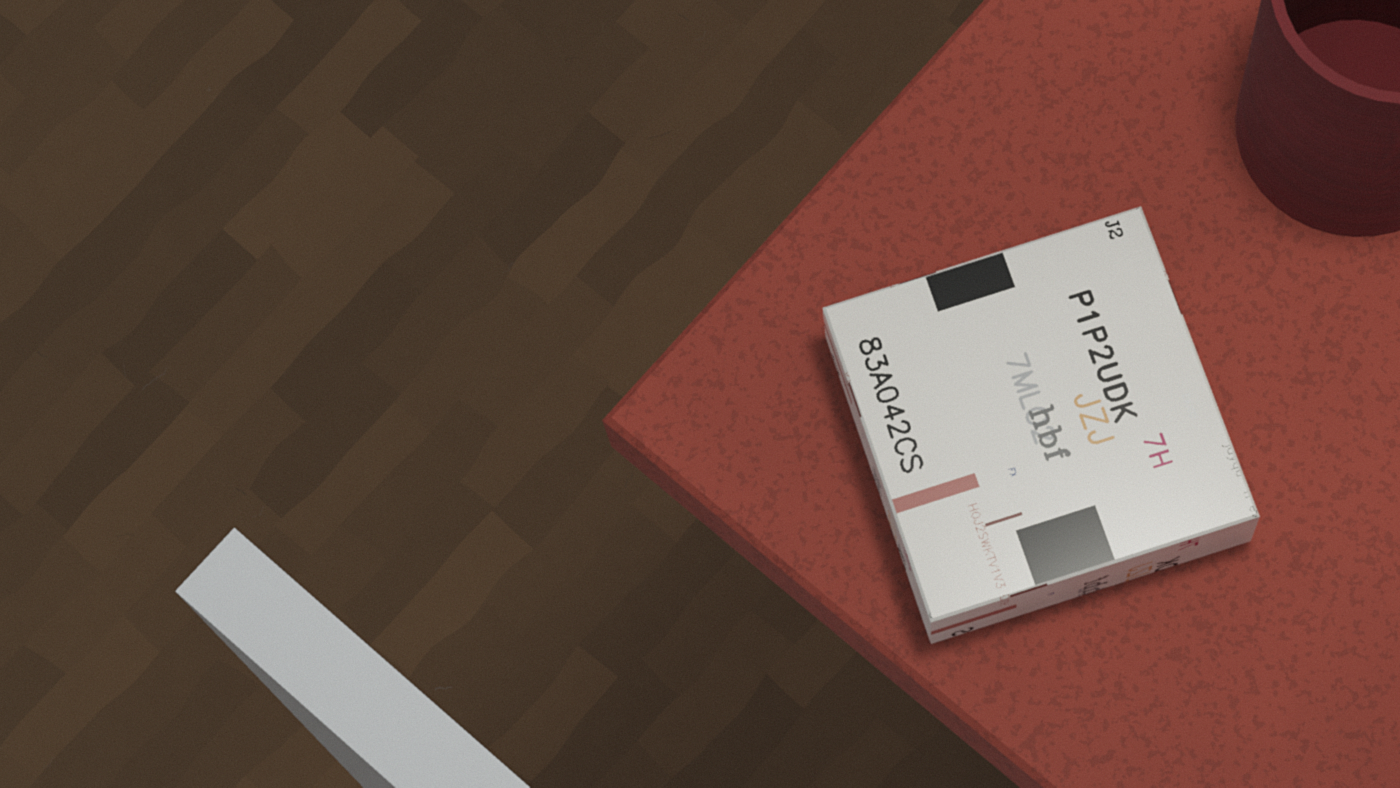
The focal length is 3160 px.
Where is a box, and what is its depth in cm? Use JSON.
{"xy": [1038, 424], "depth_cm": 84.5}
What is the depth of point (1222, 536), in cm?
84.3
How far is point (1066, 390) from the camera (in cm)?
84.8
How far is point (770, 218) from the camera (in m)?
1.604
